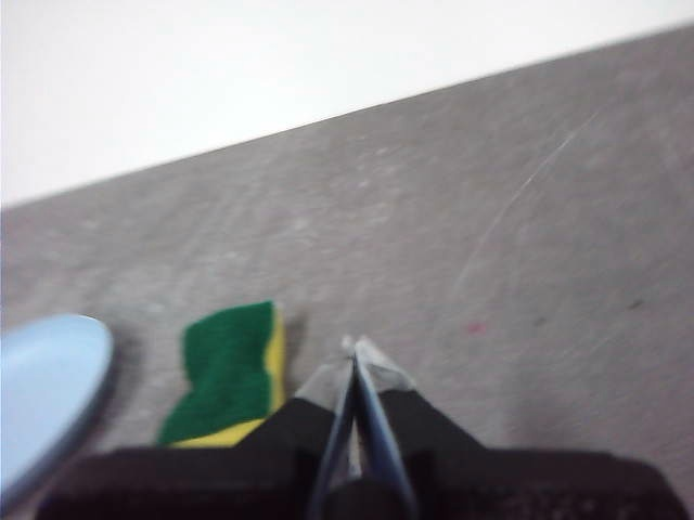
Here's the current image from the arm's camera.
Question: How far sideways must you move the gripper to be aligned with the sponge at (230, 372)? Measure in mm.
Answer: 74 millimetres to the left.

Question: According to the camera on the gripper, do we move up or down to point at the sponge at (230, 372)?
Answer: Down.

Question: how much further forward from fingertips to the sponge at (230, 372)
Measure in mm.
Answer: Approx. 133 millimetres.

